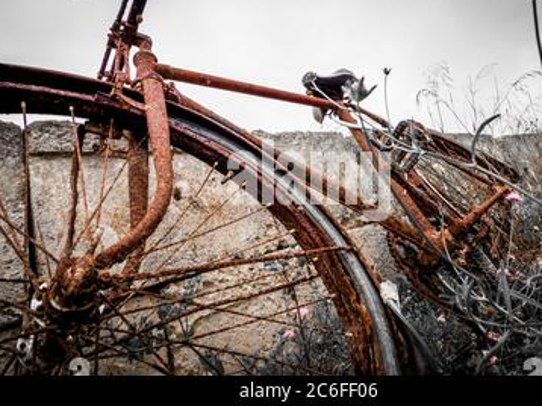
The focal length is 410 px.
sensor-to-black bicycle saddle distance (m):
1.51
